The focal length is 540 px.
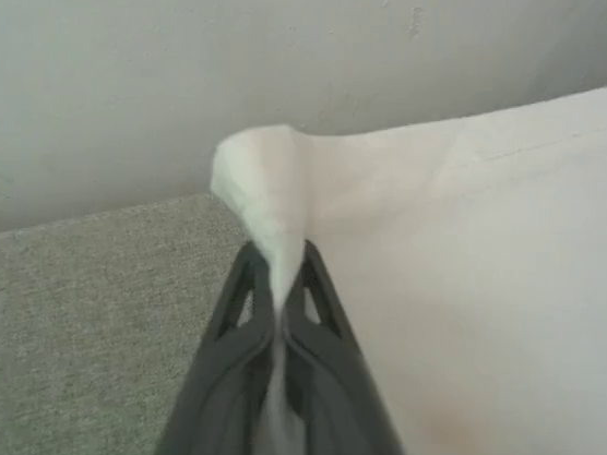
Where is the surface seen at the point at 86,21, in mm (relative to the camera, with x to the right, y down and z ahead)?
(-93, -88, 220)

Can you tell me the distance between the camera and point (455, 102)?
319mm

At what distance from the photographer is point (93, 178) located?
299 millimetres

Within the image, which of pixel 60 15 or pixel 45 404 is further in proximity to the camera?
pixel 60 15

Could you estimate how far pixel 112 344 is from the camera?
6.55 inches

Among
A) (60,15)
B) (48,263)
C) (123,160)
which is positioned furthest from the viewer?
(123,160)

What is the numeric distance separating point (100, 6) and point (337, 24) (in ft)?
0.354

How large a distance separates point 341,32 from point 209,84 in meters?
0.071

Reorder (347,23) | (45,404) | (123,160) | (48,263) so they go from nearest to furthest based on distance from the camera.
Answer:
1. (45,404)
2. (48,263)
3. (347,23)
4. (123,160)

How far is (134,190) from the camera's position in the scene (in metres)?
0.316

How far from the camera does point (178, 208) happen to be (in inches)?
8.20

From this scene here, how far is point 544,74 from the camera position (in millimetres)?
319

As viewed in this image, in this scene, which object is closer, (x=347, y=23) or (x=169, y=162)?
(x=347, y=23)

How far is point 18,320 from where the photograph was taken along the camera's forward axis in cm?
17.1

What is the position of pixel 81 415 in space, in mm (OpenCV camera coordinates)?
(-61, 52, 151)

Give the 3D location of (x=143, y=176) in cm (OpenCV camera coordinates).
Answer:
(-9.3, -2.9, 30.9)

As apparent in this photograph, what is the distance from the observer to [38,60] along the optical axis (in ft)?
0.755

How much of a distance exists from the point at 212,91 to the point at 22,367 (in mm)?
159

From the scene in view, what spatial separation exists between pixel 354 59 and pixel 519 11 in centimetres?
9.0

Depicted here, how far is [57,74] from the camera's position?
0.239m

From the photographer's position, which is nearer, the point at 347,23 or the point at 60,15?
the point at 60,15

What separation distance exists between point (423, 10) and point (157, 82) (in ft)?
0.444

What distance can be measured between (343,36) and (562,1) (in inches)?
4.73
